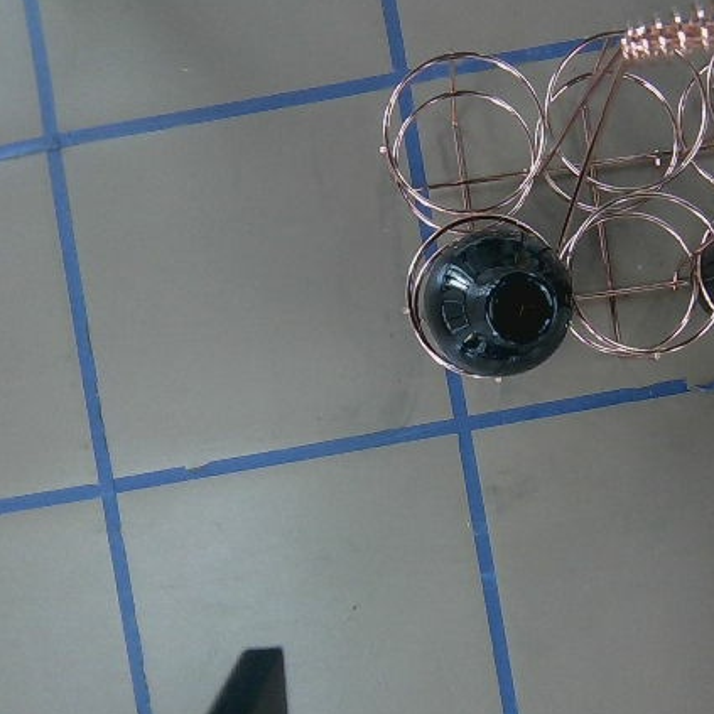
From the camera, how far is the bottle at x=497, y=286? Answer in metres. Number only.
0.275
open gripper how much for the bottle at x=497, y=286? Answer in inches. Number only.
2.8
